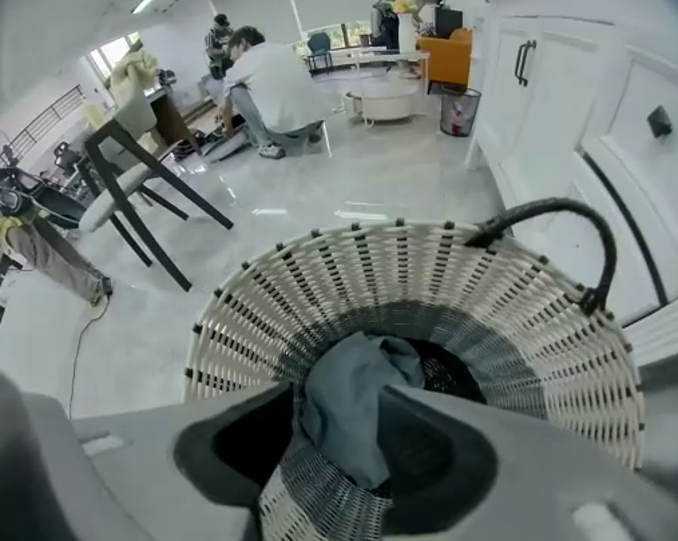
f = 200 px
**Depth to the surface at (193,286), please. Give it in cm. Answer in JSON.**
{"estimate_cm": 74}

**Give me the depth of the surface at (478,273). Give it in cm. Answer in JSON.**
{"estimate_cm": 19}

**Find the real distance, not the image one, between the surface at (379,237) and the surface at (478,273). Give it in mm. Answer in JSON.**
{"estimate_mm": 111}

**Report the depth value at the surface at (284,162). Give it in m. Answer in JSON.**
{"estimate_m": 1.15}

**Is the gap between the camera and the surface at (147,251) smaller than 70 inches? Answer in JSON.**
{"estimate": true}

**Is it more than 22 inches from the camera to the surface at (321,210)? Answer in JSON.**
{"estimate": true}

